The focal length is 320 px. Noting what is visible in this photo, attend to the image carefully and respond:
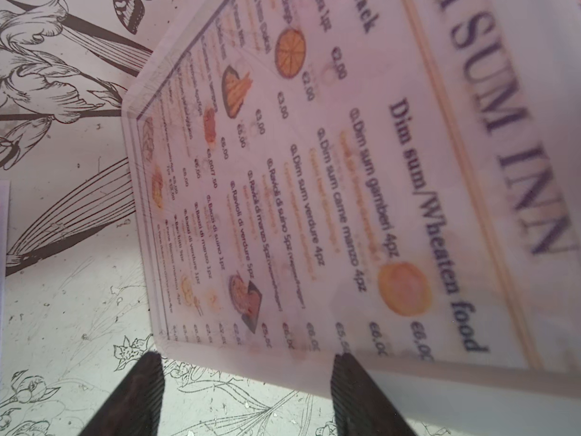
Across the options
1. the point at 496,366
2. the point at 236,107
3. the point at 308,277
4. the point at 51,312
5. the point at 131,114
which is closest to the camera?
the point at 496,366

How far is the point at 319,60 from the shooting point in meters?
0.107

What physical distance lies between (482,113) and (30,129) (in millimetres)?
244

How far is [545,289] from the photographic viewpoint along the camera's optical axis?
7.4 centimetres

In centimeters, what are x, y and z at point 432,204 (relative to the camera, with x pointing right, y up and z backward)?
(3.5, 0.4, -8.5)

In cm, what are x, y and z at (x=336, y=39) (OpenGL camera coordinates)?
(1.4, 5.5, -10.2)

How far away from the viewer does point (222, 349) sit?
156 millimetres

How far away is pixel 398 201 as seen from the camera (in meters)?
0.091

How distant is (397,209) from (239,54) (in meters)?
0.091

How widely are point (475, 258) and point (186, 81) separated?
5.82 inches

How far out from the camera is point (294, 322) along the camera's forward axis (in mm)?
122

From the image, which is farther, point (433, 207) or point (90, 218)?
point (90, 218)

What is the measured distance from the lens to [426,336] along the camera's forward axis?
3.57 inches

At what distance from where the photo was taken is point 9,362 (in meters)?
0.167

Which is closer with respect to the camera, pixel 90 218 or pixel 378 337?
pixel 378 337

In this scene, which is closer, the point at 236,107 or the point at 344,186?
the point at 344,186

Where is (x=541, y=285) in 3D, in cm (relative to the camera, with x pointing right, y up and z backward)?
(5.1, -1.2, -7.4)

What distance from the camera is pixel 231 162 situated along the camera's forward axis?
140 millimetres

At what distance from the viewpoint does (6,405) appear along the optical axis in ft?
0.541

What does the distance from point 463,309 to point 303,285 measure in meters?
0.049

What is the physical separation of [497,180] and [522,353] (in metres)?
0.035

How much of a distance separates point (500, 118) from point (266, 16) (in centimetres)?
9.0

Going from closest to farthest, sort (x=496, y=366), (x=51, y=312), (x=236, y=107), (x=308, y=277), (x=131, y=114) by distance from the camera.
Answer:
(x=496, y=366), (x=308, y=277), (x=236, y=107), (x=51, y=312), (x=131, y=114)
